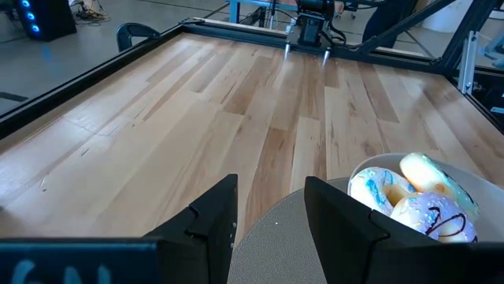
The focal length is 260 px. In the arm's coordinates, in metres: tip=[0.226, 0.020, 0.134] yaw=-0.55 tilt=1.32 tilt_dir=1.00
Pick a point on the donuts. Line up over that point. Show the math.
Donuts: pixel (413, 196)
Going straight down, the gripper lands: below the image
Gap right in the image ≈ 0.130 m
Gap up in the image ≈ 0.070 m
Image right, in the arm's axes = (cos(yaw), sin(yaw)) = (cos(-0.55), sin(-0.55)) = (0.853, -0.523)
Image up, in the arm's axes = (-sin(yaw), cos(yaw)) = (0.523, 0.853)
Move = gap right * image right + gap up * image up = 0.130 * (0.853, -0.523) + 0.070 * (0.523, 0.853) = (0.148, -0.008) m
Goal = tip + move = (0.226, 0.020) + (0.148, -0.008) = (0.374, 0.012) m
Length of the move = sqrt(0.148^2 + (-0.008)^2) = 0.148 m
Lined up to begin with (within 0.02 m)? 0.148 >= 0.02, so no
